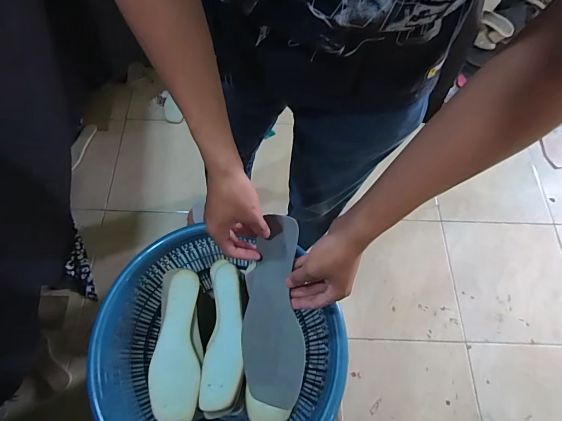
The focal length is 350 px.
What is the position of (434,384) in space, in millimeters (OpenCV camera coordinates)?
(456, 517, 1105)

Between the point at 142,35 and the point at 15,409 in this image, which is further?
the point at 15,409

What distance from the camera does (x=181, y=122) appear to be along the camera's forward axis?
4.633 ft

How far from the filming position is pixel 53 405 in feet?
3.39

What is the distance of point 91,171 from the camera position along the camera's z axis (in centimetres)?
129.3

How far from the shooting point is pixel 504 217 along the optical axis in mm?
1354

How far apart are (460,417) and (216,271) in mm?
910

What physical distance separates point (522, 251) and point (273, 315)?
1.18 m

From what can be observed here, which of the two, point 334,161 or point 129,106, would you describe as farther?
point 129,106

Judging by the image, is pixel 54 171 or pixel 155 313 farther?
pixel 54 171

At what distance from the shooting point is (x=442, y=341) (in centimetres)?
116.2

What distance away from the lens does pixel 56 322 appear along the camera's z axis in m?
1.09

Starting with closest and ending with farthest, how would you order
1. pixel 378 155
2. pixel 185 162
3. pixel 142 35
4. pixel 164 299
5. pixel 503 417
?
pixel 142 35 → pixel 378 155 → pixel 164 299 → pixel 503 417 → pixel 185 162

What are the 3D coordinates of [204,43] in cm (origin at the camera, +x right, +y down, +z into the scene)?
(-8.1, -17.6, 35.8)

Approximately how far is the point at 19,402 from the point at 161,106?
109.9 centimetres

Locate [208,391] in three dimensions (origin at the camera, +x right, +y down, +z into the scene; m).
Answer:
(-0.120, 0.296, 0.583)

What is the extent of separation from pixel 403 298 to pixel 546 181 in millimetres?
822

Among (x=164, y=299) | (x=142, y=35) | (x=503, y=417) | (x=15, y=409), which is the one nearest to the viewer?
(x=142, y=35)

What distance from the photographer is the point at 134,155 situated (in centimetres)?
134.5

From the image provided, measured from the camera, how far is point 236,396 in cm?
56.8

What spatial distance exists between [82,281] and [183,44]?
1.06 meters

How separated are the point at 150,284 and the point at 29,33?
66.4 cm

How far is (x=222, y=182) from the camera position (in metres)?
0.41
